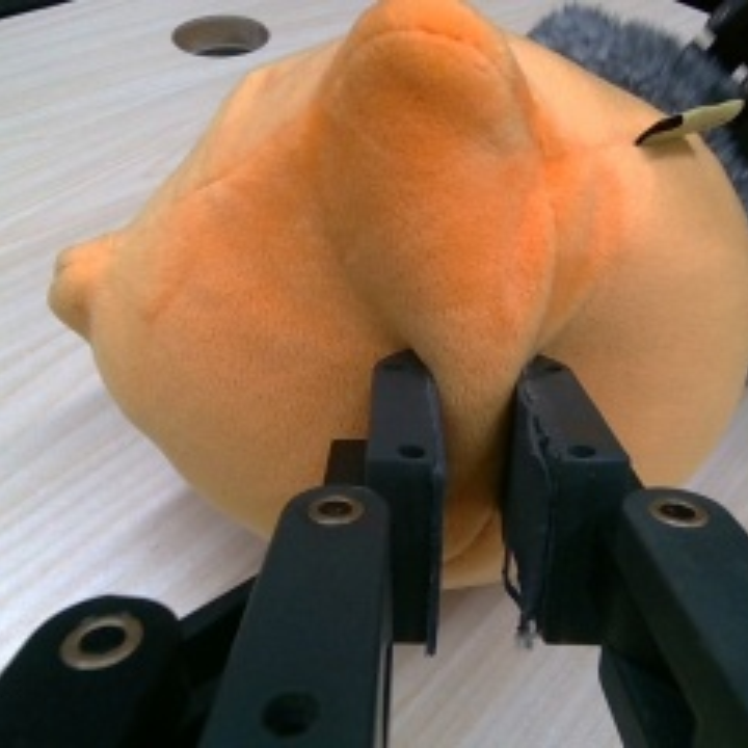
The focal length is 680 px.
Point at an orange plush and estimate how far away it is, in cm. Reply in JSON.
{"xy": [434, 266], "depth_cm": 9.2}
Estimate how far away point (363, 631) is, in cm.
5.5
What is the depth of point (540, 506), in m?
0.080
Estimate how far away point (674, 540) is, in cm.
6.6
